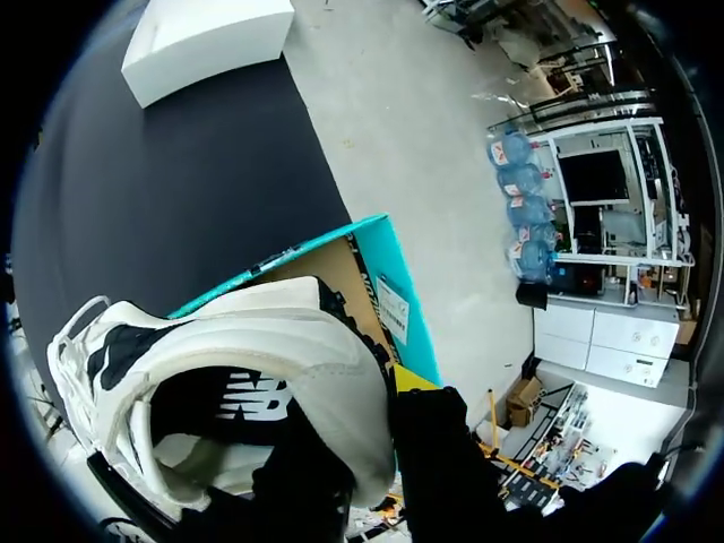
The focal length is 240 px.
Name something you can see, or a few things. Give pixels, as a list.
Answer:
- shoe (266, 356)

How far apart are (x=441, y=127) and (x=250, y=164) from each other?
1651mm

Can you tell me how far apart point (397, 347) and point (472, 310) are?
1.499m

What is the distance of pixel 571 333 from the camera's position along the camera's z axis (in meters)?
1.916

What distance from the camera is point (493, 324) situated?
192.2 cm

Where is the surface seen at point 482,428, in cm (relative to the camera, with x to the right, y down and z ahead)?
(112.5, 161.3, 201.2)

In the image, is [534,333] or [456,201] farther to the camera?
[534,333]

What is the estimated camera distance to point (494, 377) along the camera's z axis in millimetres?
2064

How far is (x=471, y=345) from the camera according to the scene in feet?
5.873

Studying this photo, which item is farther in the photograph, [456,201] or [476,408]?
[476,408]

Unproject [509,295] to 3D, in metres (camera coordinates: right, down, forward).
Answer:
(1.252, 0.164, 2.015)

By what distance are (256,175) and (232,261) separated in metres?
0.145

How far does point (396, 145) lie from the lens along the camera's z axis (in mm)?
1307

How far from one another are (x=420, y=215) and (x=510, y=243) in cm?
111.9

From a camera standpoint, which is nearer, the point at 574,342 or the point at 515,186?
the point at 515,186

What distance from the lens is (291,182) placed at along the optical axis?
1.172ft

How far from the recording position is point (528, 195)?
1694mm

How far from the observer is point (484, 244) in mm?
1762
